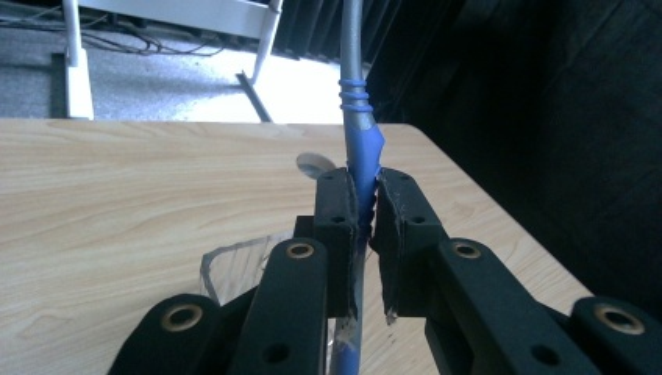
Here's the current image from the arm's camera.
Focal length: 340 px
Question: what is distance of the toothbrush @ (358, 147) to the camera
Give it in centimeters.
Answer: 10.0 cm

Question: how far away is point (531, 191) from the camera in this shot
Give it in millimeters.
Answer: 1185 mm

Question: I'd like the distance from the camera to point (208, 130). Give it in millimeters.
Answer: 363 mm

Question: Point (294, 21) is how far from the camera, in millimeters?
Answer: 2081 mm

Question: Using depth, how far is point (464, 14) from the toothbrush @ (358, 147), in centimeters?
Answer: 152.0 cm

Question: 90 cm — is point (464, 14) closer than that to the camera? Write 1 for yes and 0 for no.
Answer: 0

